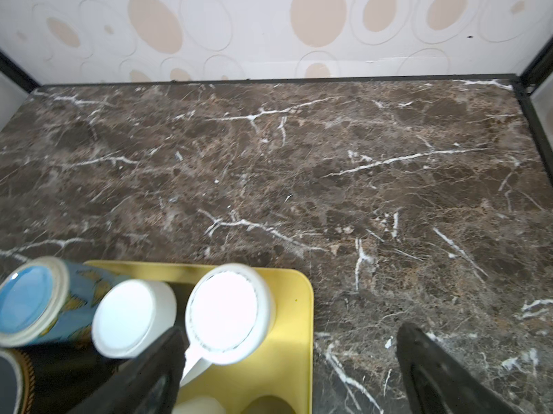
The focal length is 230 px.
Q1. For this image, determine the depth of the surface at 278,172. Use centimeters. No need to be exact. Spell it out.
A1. Forty-one centimetres.

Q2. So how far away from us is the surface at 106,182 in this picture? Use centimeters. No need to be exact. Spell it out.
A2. Forty-seven centimetres.

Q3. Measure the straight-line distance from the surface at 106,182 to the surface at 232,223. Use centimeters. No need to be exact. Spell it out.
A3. Twenty-eight centimetres.

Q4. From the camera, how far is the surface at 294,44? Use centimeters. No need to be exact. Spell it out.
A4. Forty-eight centimetres.

